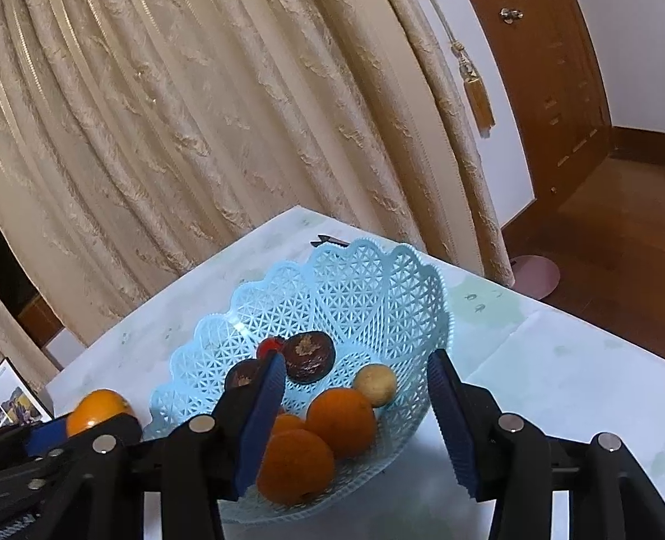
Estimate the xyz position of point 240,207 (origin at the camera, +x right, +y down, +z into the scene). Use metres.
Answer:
(-0.203, -0.138, 0.734)

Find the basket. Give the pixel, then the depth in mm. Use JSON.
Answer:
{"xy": [373, 286], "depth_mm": 249}

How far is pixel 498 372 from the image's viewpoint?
0.172 m

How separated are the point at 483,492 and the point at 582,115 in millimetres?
2030

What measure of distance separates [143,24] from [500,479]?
2.789ft

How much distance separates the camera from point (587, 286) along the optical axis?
101.4 centimetres

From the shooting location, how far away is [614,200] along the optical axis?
1.265 meters

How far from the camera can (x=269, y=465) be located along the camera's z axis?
5.27 inches

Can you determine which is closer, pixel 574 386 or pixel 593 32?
pixel 574 386

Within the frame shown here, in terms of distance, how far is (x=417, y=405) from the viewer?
0.499 ft

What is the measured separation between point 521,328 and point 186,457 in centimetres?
19.3

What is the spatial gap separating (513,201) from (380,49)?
876mm

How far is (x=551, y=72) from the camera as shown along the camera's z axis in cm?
117.2

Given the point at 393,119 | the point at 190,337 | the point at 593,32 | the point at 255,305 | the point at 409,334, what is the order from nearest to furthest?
1. the point at 409,334
2. the point at 255,305
3. the point at 190,337
4. the point at 393,119
5. the point at 593,32

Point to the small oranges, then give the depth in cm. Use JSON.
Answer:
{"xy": [343, 422], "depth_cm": 15.8}

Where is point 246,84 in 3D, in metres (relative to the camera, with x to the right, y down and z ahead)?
(-0.209, -0.436, 0.712)

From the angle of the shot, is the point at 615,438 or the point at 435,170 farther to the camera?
the point at 435,170

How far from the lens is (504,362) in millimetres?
175

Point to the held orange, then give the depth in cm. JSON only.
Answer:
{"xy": [96, 408], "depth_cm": 13.4}

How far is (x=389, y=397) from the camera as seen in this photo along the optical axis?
0.595ft
